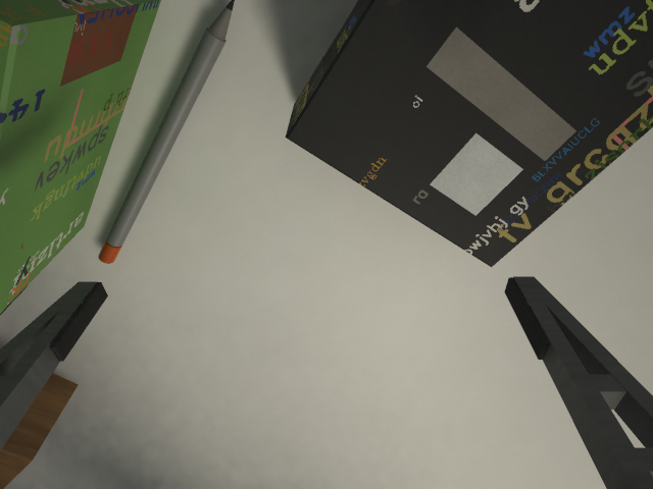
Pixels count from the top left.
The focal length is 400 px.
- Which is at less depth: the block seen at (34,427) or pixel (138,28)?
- pixel (138,28)
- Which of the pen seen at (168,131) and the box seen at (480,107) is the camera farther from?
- the pen
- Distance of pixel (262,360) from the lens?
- 239 mm
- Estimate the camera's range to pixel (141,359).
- 240 mm
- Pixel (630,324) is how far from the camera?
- 221 mm
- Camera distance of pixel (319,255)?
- 195 mm
